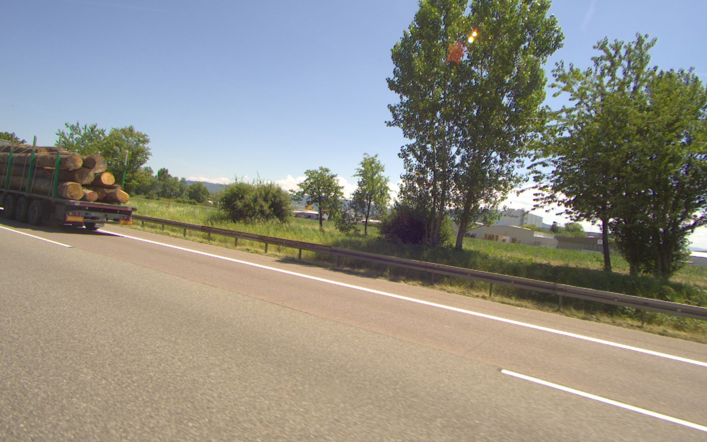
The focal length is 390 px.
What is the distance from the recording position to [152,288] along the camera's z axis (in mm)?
7315

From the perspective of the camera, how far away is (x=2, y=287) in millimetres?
6021

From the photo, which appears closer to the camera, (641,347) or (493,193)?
(641,347)

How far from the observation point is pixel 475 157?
18.9m

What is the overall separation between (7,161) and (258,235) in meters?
11.5

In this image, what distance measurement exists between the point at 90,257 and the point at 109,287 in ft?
13.5

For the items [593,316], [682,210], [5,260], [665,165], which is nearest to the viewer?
[5,260]

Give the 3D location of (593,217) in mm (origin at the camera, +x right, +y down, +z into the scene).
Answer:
(9480, -127, 15283)

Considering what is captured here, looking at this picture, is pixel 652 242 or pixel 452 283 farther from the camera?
pixel 652 242

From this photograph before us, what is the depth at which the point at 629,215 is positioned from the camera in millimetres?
15067

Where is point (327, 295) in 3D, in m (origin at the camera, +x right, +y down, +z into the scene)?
(-0.60, 1.64, 9.02)

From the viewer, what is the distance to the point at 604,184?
46.7 feet

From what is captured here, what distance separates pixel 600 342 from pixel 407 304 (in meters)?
4.07

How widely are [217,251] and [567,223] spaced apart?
1410cm

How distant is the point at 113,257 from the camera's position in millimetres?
10798

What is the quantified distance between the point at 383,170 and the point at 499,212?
8.41m

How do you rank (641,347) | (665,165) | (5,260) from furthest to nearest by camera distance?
(665,165) → (5,260) → (641,347)

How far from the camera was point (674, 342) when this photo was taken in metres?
8.58

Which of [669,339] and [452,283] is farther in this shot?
[452,283]

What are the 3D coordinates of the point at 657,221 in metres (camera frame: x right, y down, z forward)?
(10.67, 0.01, 13.47)

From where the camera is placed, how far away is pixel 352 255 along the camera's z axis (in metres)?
14.9

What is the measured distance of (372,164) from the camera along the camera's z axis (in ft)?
77.7

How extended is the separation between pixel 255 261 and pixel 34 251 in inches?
243
